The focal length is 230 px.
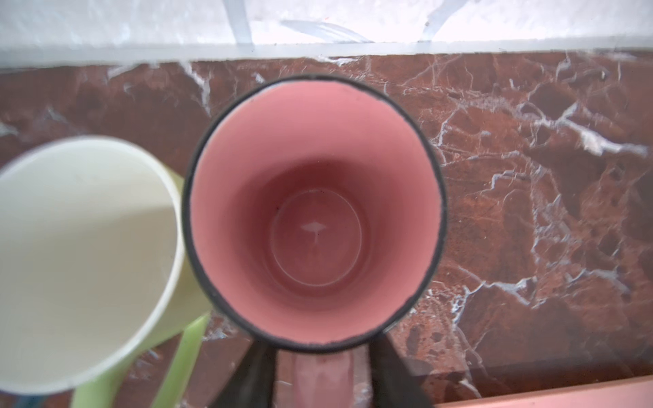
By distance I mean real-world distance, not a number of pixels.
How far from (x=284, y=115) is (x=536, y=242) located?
233 mm

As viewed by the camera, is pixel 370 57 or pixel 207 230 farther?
pixel 370 57

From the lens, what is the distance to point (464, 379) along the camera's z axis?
169mm

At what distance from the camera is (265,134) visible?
0.299ft

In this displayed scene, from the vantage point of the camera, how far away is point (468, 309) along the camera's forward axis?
0.181 m

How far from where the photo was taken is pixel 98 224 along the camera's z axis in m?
0.122

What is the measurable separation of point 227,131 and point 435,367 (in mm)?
201

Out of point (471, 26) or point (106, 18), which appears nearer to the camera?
point (106, 18)

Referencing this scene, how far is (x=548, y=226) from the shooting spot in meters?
0.200

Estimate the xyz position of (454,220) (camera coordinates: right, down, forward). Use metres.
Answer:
(0.111, 0.014, 0.197)

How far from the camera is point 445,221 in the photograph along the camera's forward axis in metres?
0.074

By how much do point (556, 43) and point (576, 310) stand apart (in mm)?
261

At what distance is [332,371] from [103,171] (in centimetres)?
12.3

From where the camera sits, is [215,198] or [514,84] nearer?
[215,198]

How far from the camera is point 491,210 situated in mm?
201

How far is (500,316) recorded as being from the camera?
18.1 centimetres

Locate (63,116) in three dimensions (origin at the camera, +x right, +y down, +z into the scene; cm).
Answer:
(-23.5, -7.2, 20.5)
